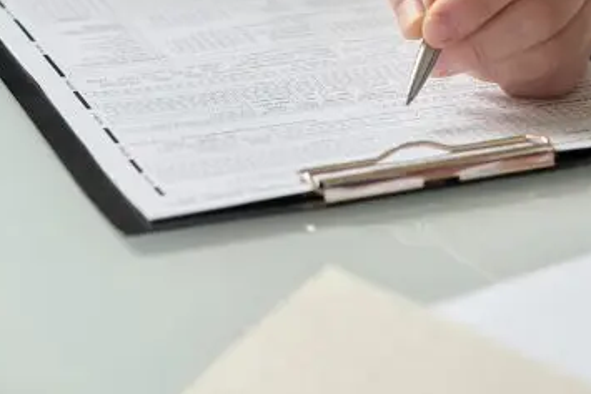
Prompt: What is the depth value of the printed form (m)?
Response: 1.30m

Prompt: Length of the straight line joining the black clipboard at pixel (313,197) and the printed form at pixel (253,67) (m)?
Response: 0.12m

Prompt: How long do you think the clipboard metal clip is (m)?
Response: 0.10m

